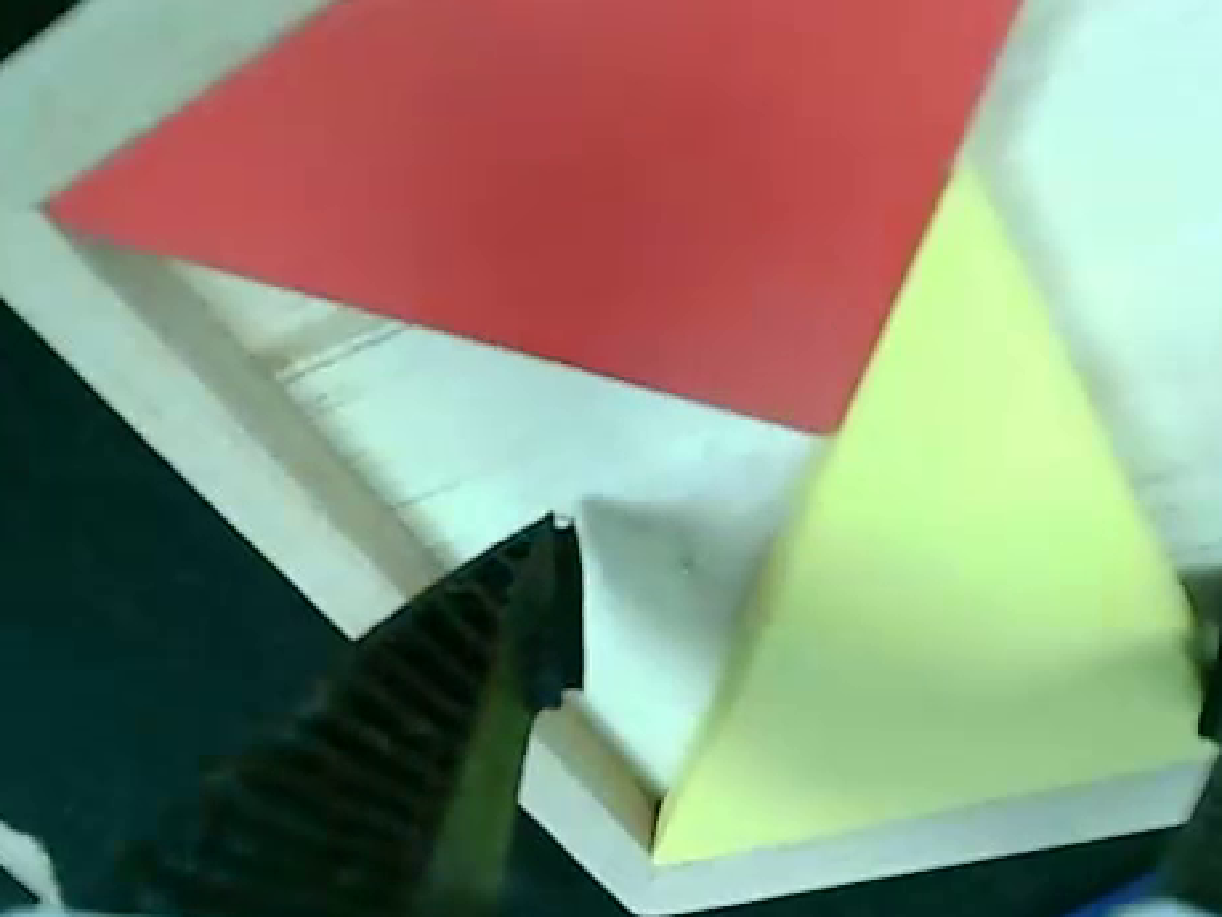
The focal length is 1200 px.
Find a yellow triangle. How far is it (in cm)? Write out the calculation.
Location: (957, 578)
Edge pixels: (796, 508), (1196, 681)
Size in the image = sqrt((1196 - 796)^2 + (681 - 508)^2) = 436 px
Actual size ≈ 4.9 cm
Depth = focal length * actual size / size in the image = 1200 * 4.9 / 436 = 13.5 cm
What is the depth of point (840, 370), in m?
0.116
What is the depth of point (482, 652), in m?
0.110
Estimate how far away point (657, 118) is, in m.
0.103
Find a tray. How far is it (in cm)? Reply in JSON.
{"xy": [216, 389], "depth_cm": 12.5}
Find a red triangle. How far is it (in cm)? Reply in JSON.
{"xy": [617, 99], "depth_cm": 10.2}
